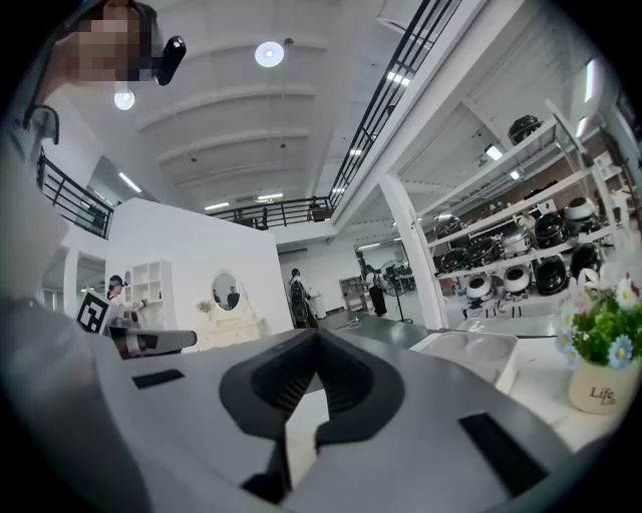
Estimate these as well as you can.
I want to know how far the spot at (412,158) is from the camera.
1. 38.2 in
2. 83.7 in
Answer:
2.
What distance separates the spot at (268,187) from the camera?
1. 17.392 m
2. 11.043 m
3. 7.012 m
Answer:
3.
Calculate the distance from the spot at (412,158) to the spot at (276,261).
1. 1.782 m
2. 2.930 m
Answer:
2.
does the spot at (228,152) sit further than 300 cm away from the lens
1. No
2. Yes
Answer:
2.
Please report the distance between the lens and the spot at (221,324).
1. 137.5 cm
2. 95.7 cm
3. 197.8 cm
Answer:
3.
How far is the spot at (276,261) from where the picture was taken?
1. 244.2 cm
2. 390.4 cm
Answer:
1.
